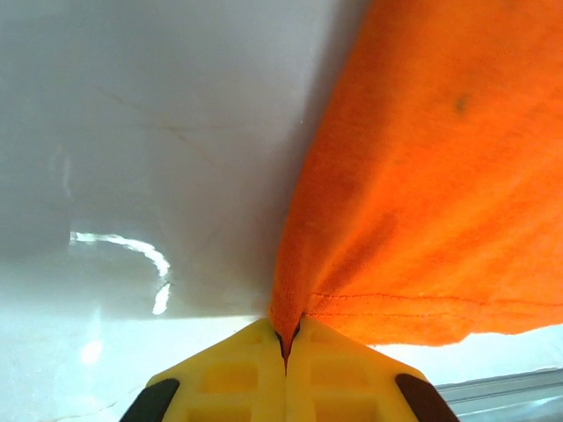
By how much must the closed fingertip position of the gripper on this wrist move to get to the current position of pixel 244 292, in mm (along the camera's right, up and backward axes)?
(-12, 12, -1)

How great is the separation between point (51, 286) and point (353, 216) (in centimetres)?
7.1

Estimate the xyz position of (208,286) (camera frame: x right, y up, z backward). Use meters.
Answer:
(-0.019, -0.020, -0.089)

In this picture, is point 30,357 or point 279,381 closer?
point 279,381

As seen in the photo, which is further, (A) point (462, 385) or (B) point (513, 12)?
(A) point (462, 385)

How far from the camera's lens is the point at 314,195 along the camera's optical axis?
0.077 m

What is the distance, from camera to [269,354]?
7.1 centimetres

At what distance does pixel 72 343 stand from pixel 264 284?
2.15 inches

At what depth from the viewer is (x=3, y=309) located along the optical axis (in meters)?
0.078

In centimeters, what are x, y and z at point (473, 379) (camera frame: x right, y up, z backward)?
(11.8, -10.4, -21.0)

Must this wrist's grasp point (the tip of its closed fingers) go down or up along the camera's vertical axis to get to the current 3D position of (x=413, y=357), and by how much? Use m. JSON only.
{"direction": "down", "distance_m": 0.034}

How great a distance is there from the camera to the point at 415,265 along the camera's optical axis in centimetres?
10.2

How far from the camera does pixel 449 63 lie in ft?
0.217

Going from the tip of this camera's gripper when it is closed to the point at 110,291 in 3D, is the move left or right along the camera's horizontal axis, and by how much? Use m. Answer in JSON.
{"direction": "left", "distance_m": 0.043}

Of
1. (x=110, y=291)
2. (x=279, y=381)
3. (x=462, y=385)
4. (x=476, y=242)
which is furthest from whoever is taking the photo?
(x=462, y=385)

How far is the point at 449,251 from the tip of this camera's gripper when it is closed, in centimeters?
5.4

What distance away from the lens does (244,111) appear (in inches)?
2.31

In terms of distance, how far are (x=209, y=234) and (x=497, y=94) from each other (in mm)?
69

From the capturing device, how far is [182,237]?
7.6cm

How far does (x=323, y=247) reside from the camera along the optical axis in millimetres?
86

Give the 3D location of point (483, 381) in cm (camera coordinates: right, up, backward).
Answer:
(12.9, -11.0, -21.9)

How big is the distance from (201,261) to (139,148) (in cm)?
3.3

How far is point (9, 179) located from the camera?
0.058 m

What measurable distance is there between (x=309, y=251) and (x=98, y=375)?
80 mm

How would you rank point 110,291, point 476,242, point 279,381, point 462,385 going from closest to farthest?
point 279,381, point 110,291, point 476,242, point 462,385

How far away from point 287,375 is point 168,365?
0.066m

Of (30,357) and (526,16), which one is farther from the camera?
(30,357)
